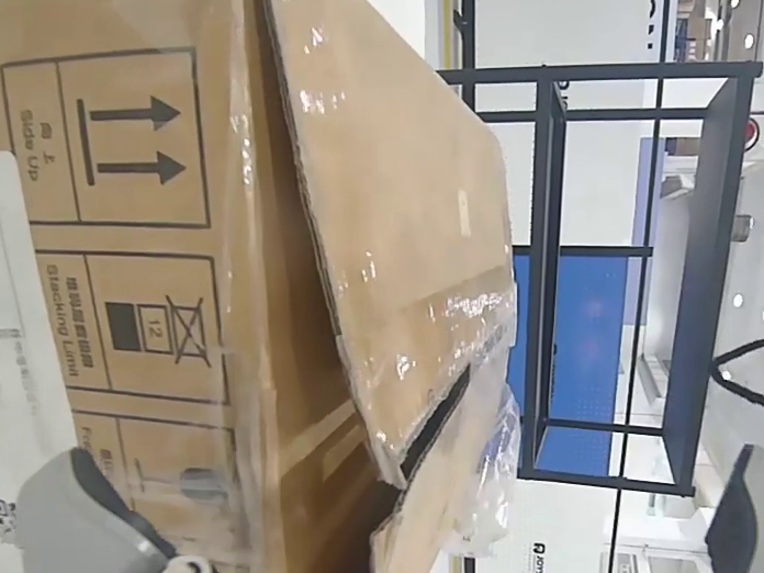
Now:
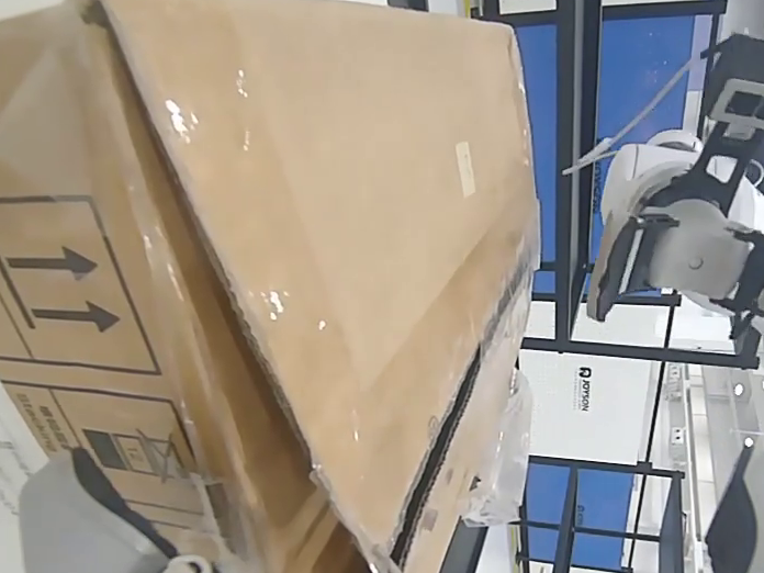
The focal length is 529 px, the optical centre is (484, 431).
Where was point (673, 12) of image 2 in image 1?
[612, 254]
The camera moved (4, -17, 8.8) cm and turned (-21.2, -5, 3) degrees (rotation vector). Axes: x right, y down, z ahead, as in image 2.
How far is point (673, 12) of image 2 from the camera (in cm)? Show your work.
Same point in image 1: (612, 254)
Lens distortion: too large to triangulate
Depth ~ 226.6 cm
